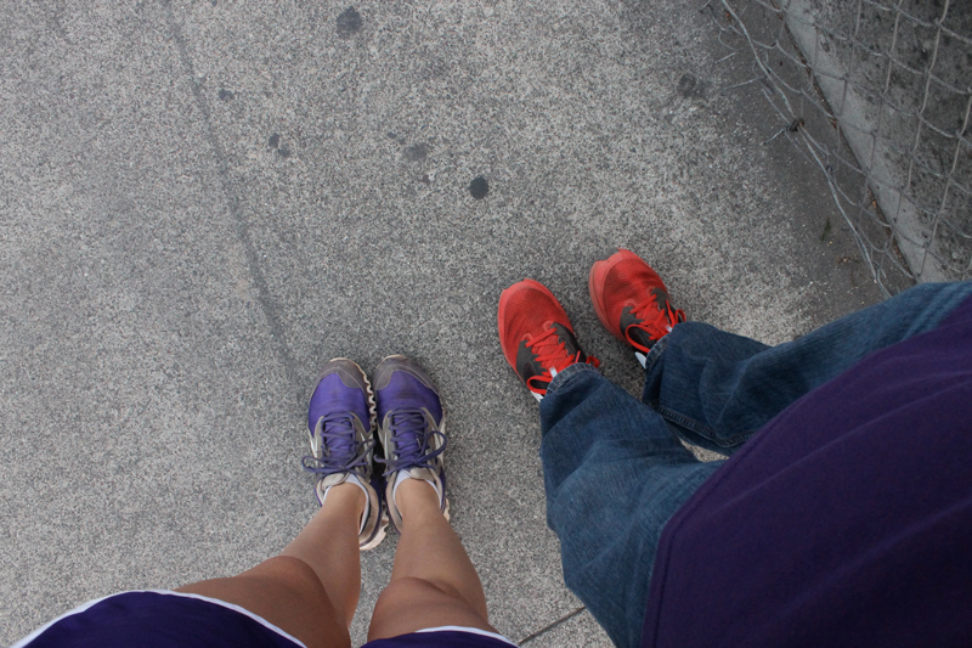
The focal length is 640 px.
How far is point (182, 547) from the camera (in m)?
0.943
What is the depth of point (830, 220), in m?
0.943
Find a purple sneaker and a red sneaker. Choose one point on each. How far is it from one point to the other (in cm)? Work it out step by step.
Purple sneaker: at (345, 440), depth ~ 92.5 cm
Red sneaker: at (537, 336), depth ~ 90.6 cm
Gap across the image ~ 31.4 cm
Depth gap = 92.5 - 90.6 = 1.9 cm
Total distance = sqrt(gap across the image**2 + depth gap**2) = sqrt(31.4**2 + 1.9**2) = 31.5 cm
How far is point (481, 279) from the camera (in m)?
0.948
